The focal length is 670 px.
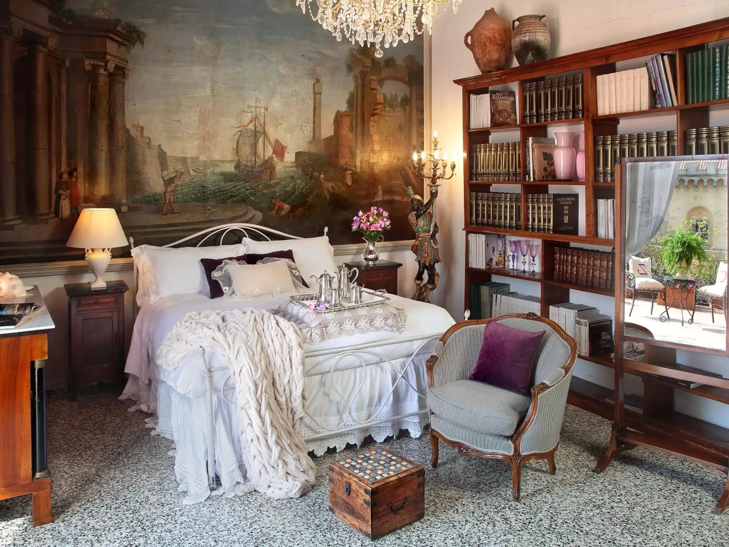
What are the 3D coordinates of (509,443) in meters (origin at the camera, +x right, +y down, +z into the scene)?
(0.81, 0.95, 3.76)

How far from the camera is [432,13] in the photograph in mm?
3620

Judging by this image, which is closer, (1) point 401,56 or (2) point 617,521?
(2) point 617,521

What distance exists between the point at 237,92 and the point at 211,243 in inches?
55.8

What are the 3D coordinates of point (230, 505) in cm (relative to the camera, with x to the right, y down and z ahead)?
(-73, 126, 364)

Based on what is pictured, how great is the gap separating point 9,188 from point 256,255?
2.02 metres

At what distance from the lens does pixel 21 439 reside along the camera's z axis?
338 centimetres

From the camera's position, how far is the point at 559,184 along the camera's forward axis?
5.50 m

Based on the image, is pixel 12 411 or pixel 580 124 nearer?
pixel 12 411

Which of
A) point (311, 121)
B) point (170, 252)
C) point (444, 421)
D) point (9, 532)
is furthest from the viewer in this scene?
point (311, 121)

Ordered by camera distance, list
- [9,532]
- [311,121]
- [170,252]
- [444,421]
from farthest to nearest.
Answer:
1. [311,121]
2. [170,252]
3. [444,421]
4. [9,532]

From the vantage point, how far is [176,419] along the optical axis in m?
4.07

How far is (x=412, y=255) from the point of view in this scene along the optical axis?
7.48 meters

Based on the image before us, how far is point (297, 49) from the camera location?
650 centimetres

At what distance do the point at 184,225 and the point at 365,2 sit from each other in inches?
124

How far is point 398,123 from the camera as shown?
7216 mm

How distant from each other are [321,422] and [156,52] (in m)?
3.58

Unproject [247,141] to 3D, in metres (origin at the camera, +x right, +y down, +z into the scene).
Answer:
(-1.10, -1.24, 6.28)

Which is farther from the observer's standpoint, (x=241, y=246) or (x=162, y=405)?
(x=241, y=246)

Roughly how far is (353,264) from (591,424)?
298 centimetres

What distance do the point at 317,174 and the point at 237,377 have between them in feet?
10.8

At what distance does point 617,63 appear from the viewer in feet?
17.2

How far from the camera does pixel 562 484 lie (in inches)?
154
